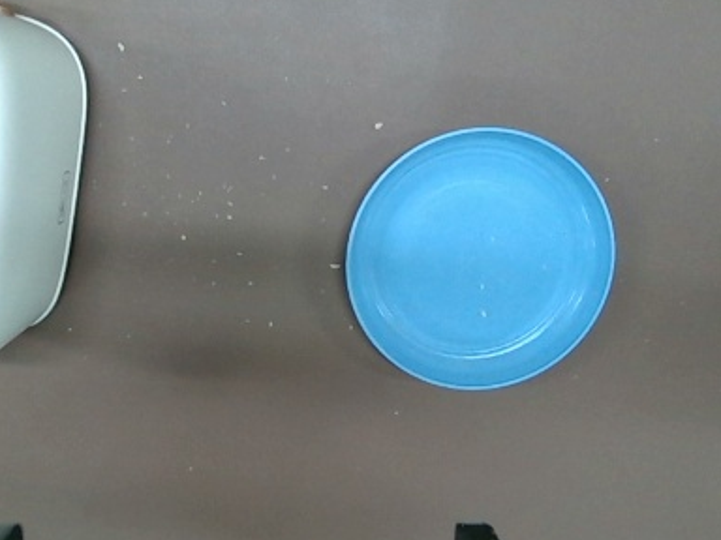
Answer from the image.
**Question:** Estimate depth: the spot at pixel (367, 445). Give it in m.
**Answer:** Approximately 0.597 m.

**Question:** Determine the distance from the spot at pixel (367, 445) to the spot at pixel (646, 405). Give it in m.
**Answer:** About 0.228 m, straight-line.

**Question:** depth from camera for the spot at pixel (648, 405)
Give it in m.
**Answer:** Its depth is about 0.611 m.

